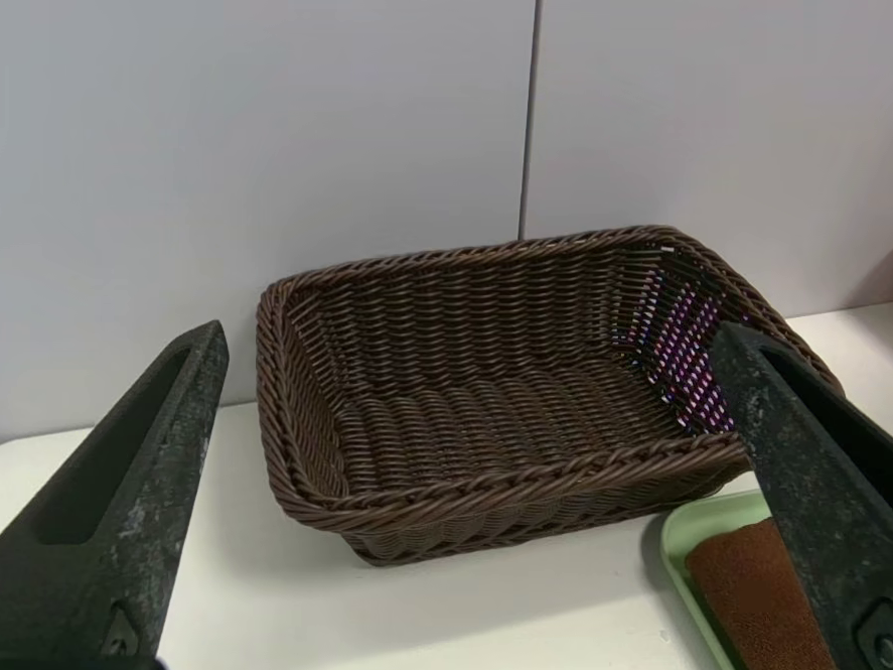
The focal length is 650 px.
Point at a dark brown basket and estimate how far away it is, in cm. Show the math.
Position in the image: (494, 409)
Edges: (521, 242), (570, 530)
Apparent size = sqrt((570 - 521)**2 + (530 - 242)**2) = 292 px
Real size ~ 18.9 cm
Depth = focal length * real size / apparent size = 650 * 18.9 / 292 = 42.1 cm
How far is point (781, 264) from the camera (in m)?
0.506
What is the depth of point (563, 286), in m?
0.460
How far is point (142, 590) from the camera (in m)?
0.080
